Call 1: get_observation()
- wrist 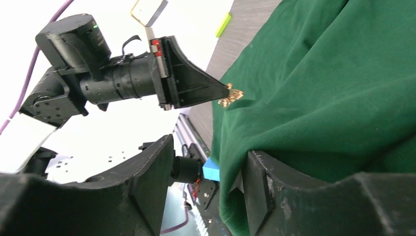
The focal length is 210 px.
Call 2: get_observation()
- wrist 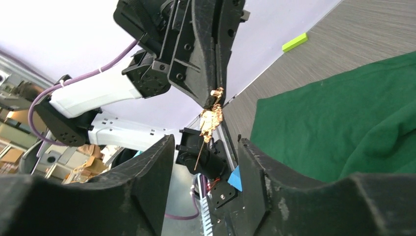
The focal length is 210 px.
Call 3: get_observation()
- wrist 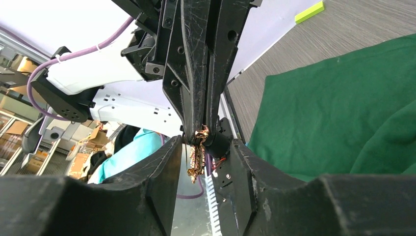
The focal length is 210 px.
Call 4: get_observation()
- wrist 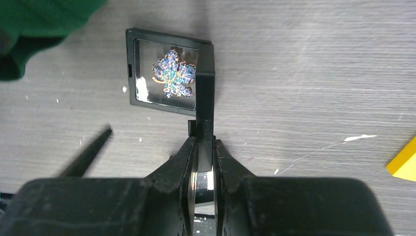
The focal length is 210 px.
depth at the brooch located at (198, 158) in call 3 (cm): 14
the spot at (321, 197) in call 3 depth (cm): 3
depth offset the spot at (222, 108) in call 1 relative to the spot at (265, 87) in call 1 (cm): 13
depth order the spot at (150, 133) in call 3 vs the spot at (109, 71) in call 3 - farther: spot at (150, 133) in call 3
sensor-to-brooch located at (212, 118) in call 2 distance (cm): 16
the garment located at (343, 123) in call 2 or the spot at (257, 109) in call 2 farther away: spot at (257, 109) in call 2
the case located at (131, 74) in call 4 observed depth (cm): 19
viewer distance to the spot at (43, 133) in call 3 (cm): 57
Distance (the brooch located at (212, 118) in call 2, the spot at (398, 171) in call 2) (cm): 29
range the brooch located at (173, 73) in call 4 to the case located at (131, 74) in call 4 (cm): 4
